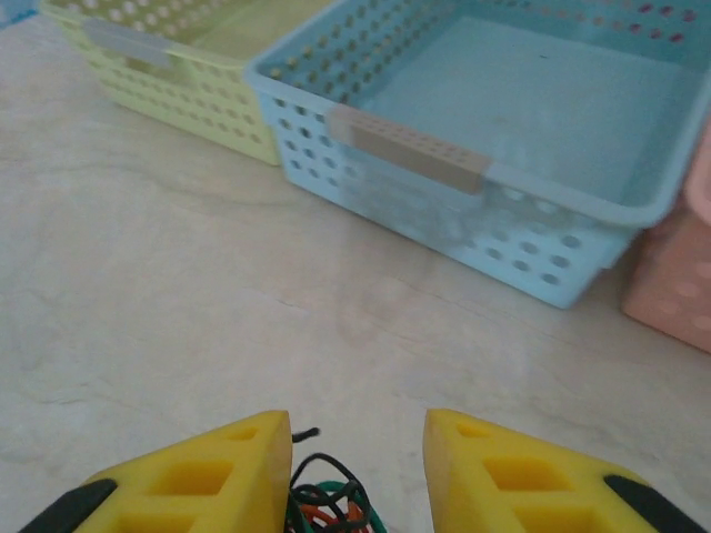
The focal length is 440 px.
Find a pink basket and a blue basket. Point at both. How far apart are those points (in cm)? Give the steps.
Pink basket: pixel (668, 299), depth: about 19.5 cm
Blue basket: pixel (514, 133), depth: about 30.9 cm
Difference in the image plane: about 11.3 cm
Depth difference = 30.9 - 19.5 = 11.4 cm
Distance = sqrt(difference in the image plane^2 + depth difference^2) = sqrt(11.3^2 + 11.4^2) = 16.1 cm
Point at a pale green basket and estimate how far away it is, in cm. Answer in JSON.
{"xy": [169, 58], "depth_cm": 26.0}
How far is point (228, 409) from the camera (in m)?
0.210
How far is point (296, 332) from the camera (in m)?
0.232
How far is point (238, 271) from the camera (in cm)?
25.9
